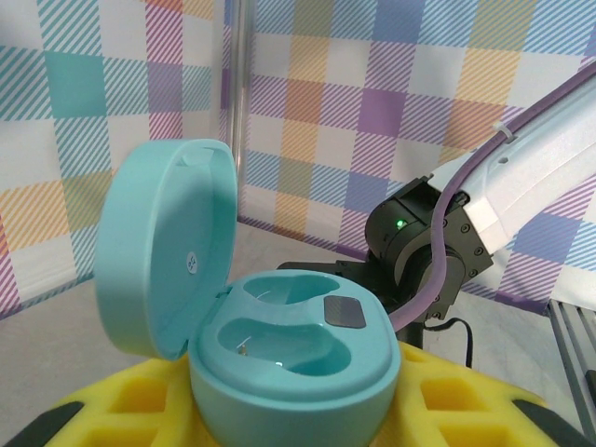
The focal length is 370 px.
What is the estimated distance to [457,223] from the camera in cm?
23.5

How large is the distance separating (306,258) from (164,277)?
2.250 feet

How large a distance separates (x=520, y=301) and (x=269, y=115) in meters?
0.670

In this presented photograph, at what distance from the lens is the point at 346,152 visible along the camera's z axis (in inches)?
31.67

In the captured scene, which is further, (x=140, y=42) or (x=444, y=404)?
(x=140, y=42)

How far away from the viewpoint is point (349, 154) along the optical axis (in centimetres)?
80.3

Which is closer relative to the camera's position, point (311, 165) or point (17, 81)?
point (17, 81)

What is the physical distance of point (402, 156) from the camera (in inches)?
29.73

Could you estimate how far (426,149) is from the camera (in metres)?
0.731

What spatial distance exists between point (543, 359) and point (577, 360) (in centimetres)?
5.4

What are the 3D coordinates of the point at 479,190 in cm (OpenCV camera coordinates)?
(12.1, -2.2, 23.6)

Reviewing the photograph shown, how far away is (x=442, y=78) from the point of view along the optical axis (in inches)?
26.83

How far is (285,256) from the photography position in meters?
0.749

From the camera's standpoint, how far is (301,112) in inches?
32.44

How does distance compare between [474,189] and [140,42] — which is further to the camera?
[140,42]

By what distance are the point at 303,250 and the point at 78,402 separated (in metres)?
0.729

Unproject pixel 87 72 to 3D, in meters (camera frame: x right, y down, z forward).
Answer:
(-0.306, -0.227, 0.539)

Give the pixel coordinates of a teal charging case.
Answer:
(294, 364)
